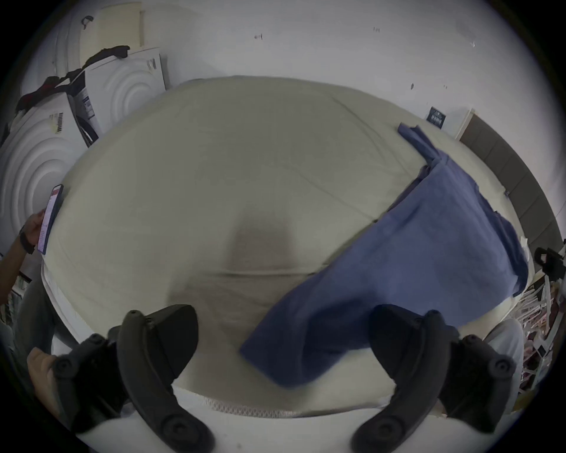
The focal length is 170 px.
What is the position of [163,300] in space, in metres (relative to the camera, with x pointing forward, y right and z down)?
(0.098, -0.090, 0.055)

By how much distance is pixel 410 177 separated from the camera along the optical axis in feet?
0.739

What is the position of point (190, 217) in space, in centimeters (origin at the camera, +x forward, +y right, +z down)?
(14.0, -8.5, -0.9)

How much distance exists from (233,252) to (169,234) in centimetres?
6.3

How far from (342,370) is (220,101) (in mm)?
506

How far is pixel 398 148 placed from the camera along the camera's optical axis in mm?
281

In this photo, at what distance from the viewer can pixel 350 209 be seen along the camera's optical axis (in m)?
0.168

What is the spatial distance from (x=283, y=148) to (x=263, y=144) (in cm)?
2.8

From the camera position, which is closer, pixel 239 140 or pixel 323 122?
pixel 239 140

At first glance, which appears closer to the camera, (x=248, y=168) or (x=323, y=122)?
(x=248, y=168)

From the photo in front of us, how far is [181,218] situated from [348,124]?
1.142 feet

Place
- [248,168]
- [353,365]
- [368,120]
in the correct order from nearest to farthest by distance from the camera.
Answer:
[353,365] < [248,168] < [368,120]

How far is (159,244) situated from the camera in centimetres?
12.1

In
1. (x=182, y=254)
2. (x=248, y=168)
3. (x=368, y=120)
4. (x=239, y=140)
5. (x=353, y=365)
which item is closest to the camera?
(x=353, y=365)

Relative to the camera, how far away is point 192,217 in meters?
0.140

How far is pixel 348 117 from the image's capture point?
319 mm

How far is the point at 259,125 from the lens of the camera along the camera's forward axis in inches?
9.55

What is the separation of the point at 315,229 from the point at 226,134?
198mm

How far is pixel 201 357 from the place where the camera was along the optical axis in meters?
0.084

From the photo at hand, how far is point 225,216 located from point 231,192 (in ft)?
0.101

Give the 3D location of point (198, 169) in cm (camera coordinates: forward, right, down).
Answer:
(17.5, -10.0, -6.8)

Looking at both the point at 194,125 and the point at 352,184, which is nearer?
the point at 352,184

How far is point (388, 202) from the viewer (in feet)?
0.599
